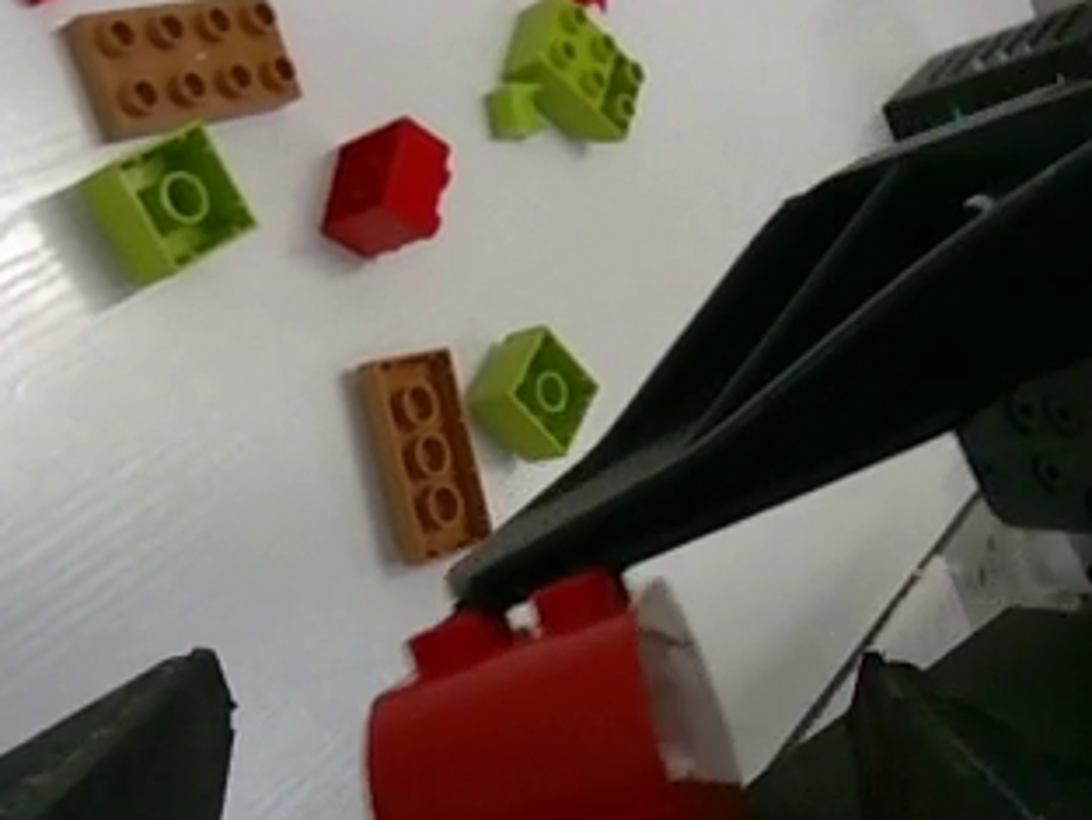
1. Can you estimate how wide the large red lego located at (385, 197) actually is?
a. 3.4 centimetres
b. 4.9 centimetres
a. 3.4 centimetres
